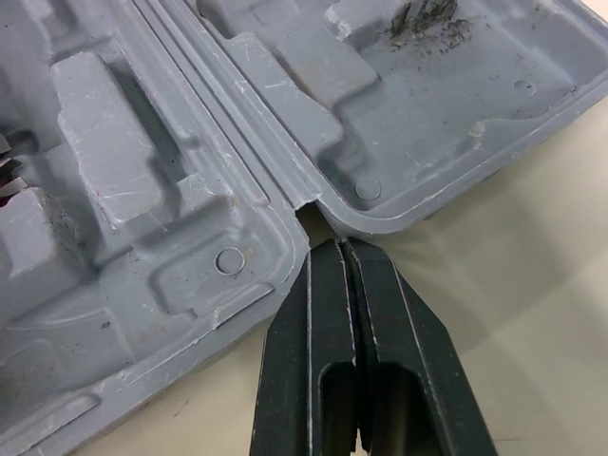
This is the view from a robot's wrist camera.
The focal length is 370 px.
So how far away from us is the point at (18, 193) in this picture in mm? A rough figure will do. Digits only. -> 107
So how far away from us is the point at (216, 212) in this picture in mm? A rough figure will do. Digits only. -> 109
So how far away from us is the point at (292, 43) in this picture in mm? A rough figure will do. Digits only. -> 128
So how far away from us is the point at (508, 22) in this picture in mm? A rough figure will do. Digits only. -> 133
So how far away from us is the point at (559, 73) in this picture in mm? A rough figure will do. Digits only. -> 126
So how far away from us is the point at (101, 362) in this picture in mm? A rough figure will do. Digits only. -> 95
Estimate how far from the lens the point at (306, 84) is. In mm, please. A rough figure will do. Digits only. -> 119
